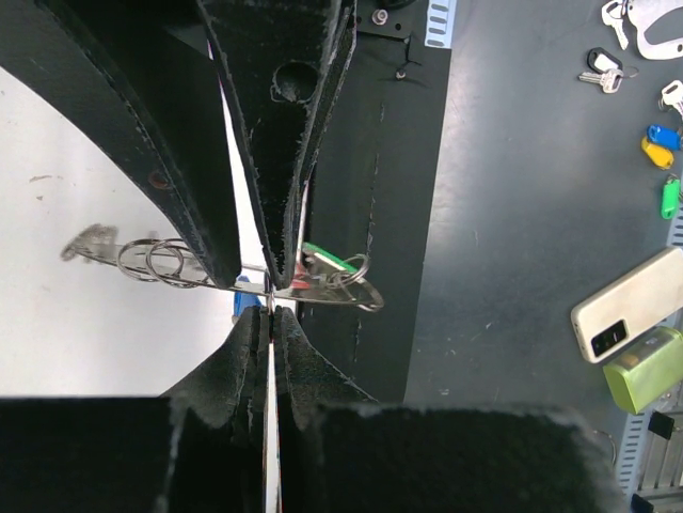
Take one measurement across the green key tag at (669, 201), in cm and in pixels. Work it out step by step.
True size ≈ 5.0 cm
Edge pixels: (668, 219), (672, 178)
Size in pixels = √((672 − 668)² + (219 − 178)²) = 41 px
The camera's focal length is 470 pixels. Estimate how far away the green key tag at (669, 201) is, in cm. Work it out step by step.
Distance from the camera = focal length × true size ÷ size in pixels = 470 × 5.0 ÷ 41 = 57.3 cm
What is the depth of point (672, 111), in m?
0.53
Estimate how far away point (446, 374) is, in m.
0.52
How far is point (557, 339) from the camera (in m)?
0.55
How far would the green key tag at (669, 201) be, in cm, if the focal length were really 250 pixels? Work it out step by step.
Distance from the camera = focal length × true size ÷ size in pixels = 250 × 5.0 ÷ 41 = 30.5 cm
